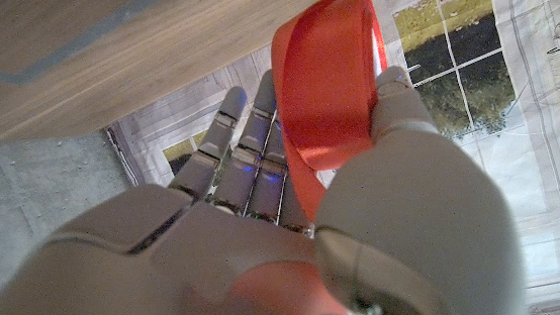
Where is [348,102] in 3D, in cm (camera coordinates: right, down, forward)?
(2.6, -2.0, 8.7)

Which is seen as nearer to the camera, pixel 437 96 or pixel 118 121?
pixel 437 96

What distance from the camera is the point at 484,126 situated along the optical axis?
0.413 m

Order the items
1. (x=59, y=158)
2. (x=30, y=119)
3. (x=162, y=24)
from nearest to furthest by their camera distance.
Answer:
(x=162, y=24), (x=30, y=119), (x=59, y=158)

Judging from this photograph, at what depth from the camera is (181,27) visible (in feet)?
0.966

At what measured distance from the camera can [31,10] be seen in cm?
19.4

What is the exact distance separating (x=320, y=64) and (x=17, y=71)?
353 mm

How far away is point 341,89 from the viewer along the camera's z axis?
0.088 m

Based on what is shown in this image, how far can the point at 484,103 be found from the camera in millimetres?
410

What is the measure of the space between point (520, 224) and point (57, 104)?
2.747ft

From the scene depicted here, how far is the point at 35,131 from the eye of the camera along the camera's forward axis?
16.68 inches

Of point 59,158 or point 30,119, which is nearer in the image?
point 30,119

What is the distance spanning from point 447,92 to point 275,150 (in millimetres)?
442

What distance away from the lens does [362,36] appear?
0.088 meters

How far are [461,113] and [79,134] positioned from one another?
2.695 feet

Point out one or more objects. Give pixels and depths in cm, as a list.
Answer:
- ribbon (328, 87): 8.9 cm

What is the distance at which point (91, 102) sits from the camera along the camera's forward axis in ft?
1.312

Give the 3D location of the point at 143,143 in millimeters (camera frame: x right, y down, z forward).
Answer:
(-335, -30, 552)
